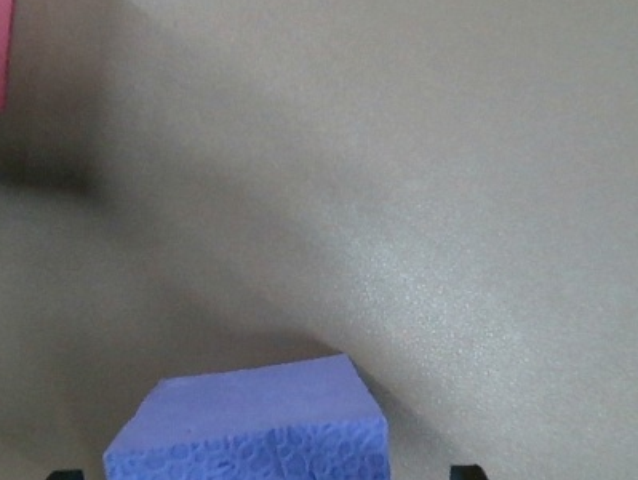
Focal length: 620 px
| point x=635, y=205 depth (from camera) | 0.20 m |
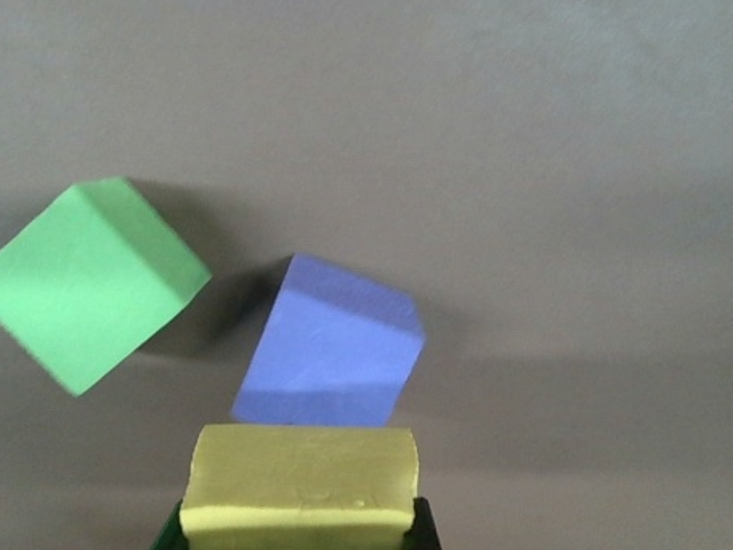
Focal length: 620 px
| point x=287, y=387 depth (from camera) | 0.24 m |
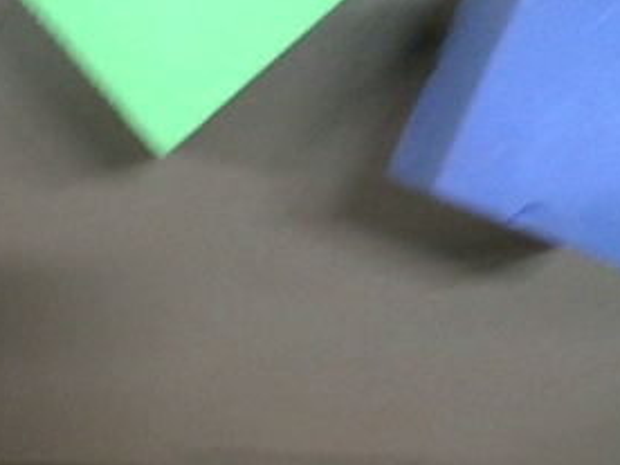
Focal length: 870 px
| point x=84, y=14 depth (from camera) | 0.19 m |
